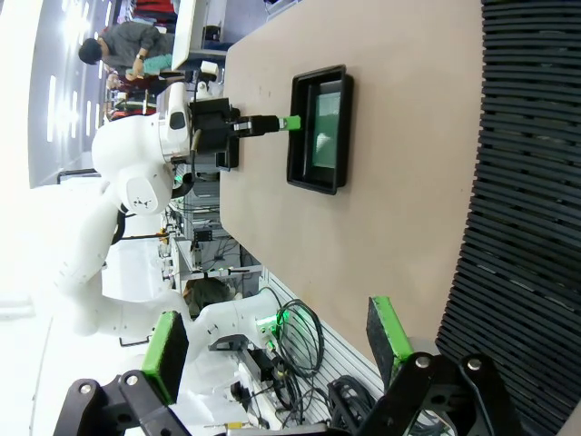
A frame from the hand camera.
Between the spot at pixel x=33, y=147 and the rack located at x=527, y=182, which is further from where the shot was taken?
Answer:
The spot at pixel x=33, y=147
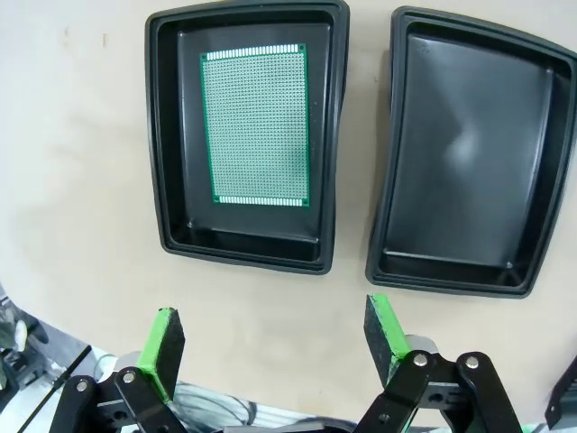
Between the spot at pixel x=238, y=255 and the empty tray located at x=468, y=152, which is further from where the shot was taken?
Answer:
The spot at pixel x=238, y=255
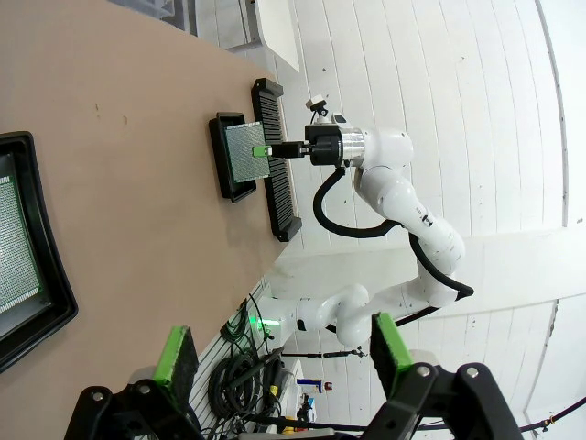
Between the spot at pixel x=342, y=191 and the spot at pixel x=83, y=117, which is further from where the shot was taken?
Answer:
The spot at pixel x=342, y=191
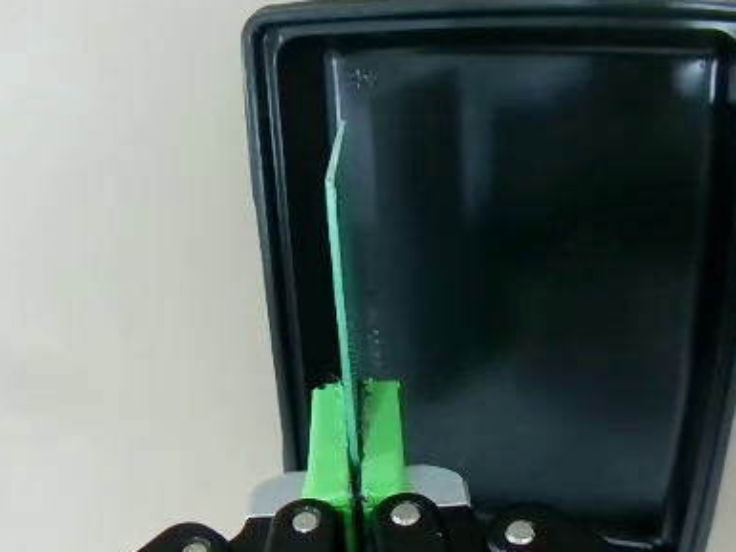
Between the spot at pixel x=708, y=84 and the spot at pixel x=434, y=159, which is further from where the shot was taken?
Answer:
The spot at pixel x=434, y=159
